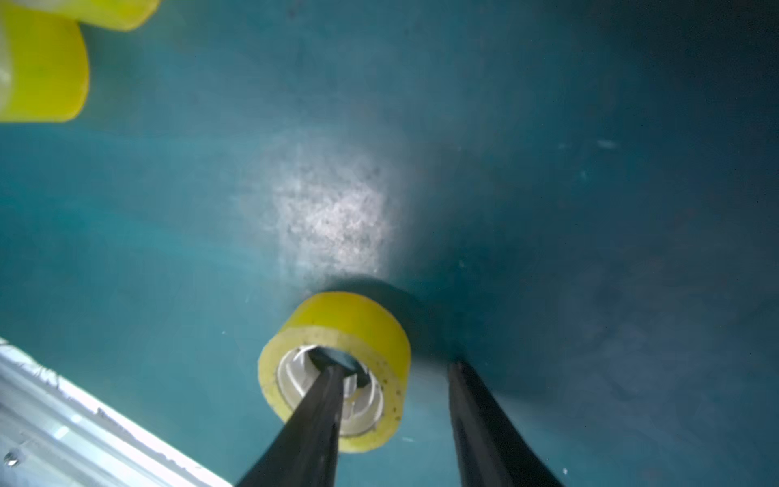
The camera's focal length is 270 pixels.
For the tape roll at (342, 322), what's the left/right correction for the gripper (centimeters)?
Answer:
left by 1.4
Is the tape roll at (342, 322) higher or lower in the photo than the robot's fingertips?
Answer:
higher
